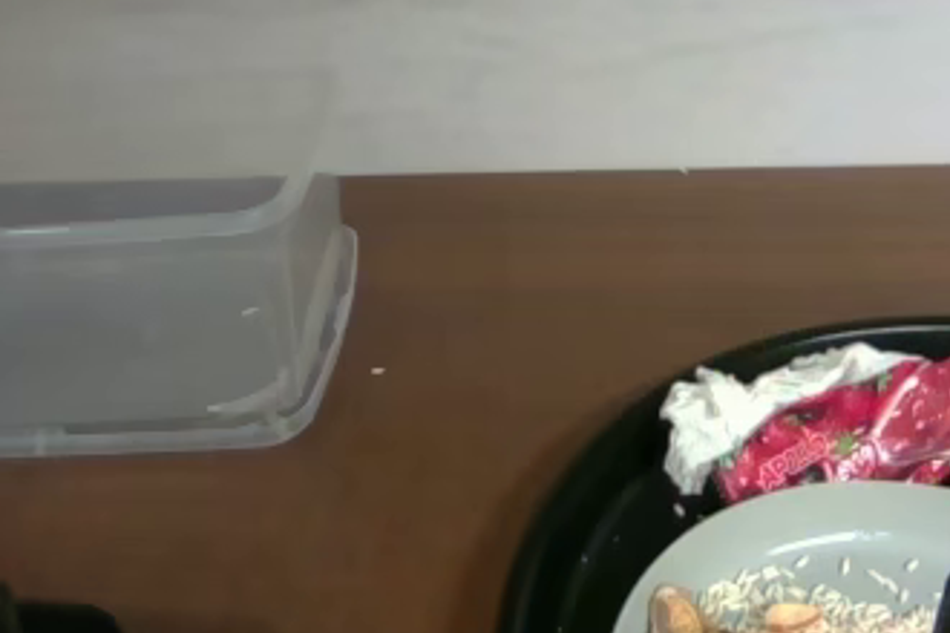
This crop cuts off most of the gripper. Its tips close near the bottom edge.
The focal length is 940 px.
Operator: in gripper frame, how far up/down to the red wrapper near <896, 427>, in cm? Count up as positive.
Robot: -12.0
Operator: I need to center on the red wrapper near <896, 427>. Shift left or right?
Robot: right
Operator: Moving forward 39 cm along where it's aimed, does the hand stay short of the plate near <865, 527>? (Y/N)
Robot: N
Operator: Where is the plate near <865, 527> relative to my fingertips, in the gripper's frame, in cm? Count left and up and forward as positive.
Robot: [-12.8, -13.5, 17.6]
